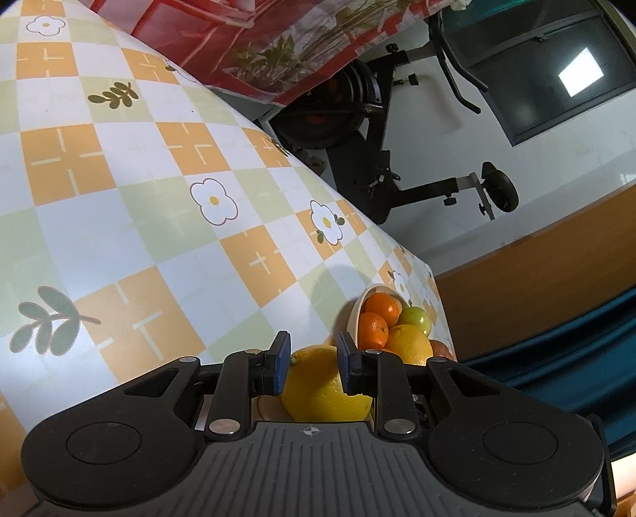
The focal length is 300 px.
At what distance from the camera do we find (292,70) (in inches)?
34.39

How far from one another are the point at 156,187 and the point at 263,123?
1183 millimetres

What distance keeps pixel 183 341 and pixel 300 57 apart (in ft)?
3.298

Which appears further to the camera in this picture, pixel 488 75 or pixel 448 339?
pixel 488 75

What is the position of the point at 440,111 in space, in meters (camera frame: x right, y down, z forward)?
(0.617, -0.754, 1.191)

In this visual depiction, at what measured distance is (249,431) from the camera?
0.061m

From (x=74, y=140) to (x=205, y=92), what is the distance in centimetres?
16.7

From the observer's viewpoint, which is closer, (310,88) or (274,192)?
(274,192)

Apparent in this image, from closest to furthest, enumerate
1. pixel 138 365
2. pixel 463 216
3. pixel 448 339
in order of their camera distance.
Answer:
1. pixel 138 365
2. pixel 448 339
3. pixel 463 216

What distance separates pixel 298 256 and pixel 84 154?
0.193 metres

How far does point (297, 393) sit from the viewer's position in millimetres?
146

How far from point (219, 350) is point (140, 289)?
0.057m

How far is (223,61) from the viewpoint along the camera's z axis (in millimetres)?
667

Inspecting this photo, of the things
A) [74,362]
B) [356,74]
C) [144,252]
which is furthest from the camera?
[356,74]

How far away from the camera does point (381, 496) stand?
0.133 ft

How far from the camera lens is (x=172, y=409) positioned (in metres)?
0.064

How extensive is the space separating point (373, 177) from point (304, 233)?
38.29 inches

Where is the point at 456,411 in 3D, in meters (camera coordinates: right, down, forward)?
(0.036, 0.036, 0.062)

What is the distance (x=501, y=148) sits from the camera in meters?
1.112

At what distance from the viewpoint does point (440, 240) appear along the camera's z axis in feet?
4.586

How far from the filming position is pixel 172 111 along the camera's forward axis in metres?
0.205

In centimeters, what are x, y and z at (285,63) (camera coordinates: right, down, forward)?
(-8.9, -68.5, 82.2)

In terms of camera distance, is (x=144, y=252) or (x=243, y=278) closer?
(x=144, y=252)
